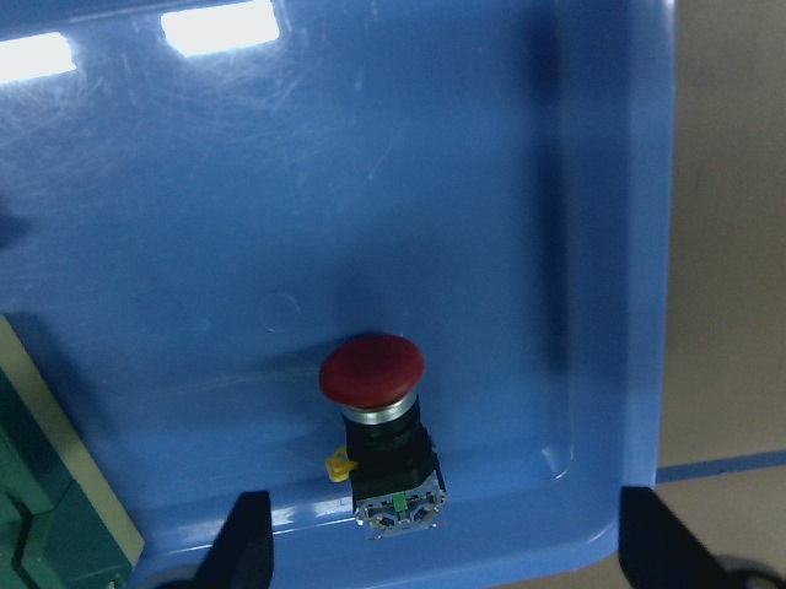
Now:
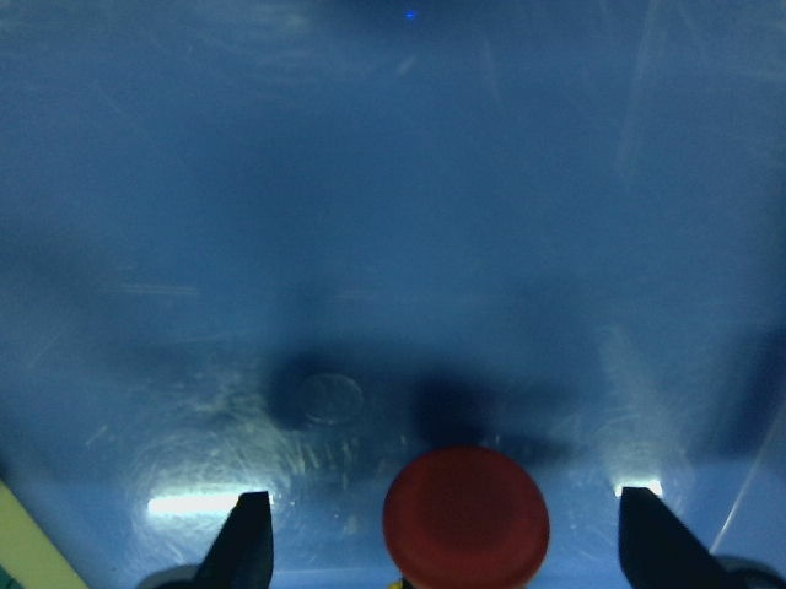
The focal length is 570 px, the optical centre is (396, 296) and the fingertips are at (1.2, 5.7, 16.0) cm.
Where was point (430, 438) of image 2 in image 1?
[345, 335]
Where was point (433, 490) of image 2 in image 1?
[347, 356]
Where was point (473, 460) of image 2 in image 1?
[375, 340]
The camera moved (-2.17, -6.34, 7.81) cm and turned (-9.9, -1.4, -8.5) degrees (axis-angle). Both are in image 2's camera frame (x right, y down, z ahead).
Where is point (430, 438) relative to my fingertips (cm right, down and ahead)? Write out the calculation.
In image 1: (345, 335)
Lens distortion: small
Corrected for the turn = (345, 335) rotated by (9.9, 1.4, 8.5) degrees = (361, 230)
Parallax in y = 230 - 438 = -208 px
Pixels from centre = 230 - 296 = -66 px
Depth = (focal length * move down - pixels from centre * move ahead) / parallax = (570 * (-6.34) - (-66) * 7.81) / (-208) = (-3613.8 - (-515.46)) / (-208) = -3098.34 / (-208) = 14.9 cm
Right of the camera = (x - centre x) * depth / focal length = (430 - 396) * 14.9 / 570 = 0.9 cm
Down from the camera = (y - centre y) * depth / focal length = (438 - 296) * 14.9 / 570 = 3.7 cm
From the fingertips = (right, down, depth) - fingertips = (0.9, 3.7, 14.9) - (1.2, 5.7, 16.0) = (-0.3, -2.0, -1.1) cm
If I closed now, would that point be between the fingertips? no
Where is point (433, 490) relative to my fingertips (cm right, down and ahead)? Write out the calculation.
In image 1: (347, 356)
Lens distortion: small
Corrected for the turn = (347, 356) rotated by (9.9, 1.4, 8.5) degrees = (360, 251)
Parallax in y = 251 - 490 = -239 px
Pixels from centre = 251 - 296 = -45 px
Depth = (focal length * move down - pixels from centre * move ahead) / parallax = (570 * (-6.34) - (-45) * 7.81) / (-239) = (-3613.8 - (-351.45)) / (-239) = -3262.35 / (-239) = 13.7 cm
Right of the camera = (x - centre x) * depth / focal length = (433 - 396) * 13.7 / 570 = 0.9 cm
Down from the camera = (y - centre y) * depth / focal length = (490 - 296) * 13.7 / 570 = 4.7 cm
From the fingertips = (right, down, depth) - fingertips = (0.9, 4.7, 13.7) - (1.2, 5.7, 16.0) = (-0.3, -1.0, -2.3) cm
If I closed now, would that point be between the fingertips? maybe
